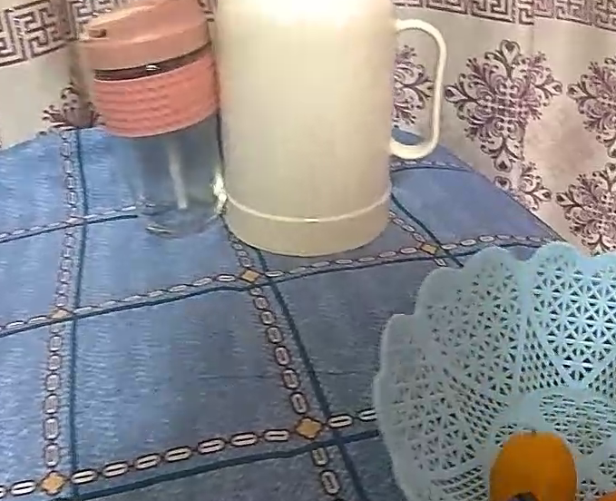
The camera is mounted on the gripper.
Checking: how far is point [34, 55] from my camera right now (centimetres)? 41.2
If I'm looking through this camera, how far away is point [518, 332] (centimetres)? 28.0
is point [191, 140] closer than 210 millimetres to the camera no
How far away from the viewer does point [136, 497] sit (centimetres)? 21.8
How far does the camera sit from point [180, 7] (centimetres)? 32.3
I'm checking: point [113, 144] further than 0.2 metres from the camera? yes
